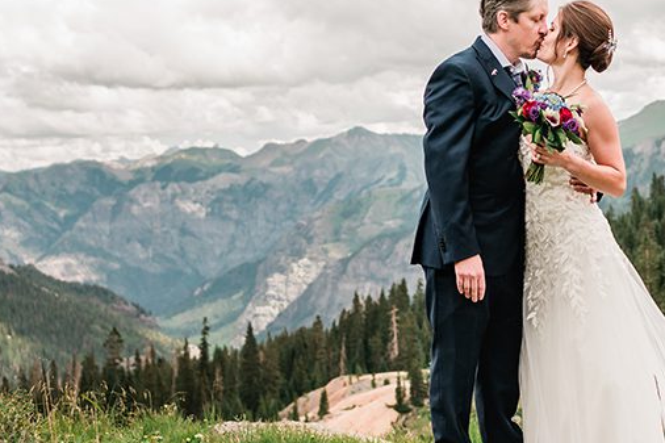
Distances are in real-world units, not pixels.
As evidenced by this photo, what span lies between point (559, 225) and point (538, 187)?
356mm

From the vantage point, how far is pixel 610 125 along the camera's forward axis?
6.40 meters

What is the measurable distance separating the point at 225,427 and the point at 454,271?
16.5 ft

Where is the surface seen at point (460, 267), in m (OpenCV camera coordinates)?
(0.95, 0.33, 6.38)

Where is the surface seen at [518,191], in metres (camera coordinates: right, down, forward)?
(1.47, -0.24, 6.75)

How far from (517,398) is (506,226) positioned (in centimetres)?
142

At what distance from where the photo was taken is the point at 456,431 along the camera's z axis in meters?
6.81

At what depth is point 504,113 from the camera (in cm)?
651

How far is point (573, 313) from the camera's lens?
636cm

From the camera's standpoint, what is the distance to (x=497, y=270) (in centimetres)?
669

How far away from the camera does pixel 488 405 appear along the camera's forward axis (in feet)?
22.8

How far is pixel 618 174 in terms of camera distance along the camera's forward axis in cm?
643

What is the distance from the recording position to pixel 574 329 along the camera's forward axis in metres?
6.32

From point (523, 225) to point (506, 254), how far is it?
0.30 metres

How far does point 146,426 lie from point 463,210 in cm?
572

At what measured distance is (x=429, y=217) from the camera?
684 centimetres

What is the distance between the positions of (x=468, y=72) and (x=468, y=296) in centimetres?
166

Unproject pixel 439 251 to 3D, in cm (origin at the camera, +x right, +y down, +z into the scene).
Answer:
(82, 22, 657)
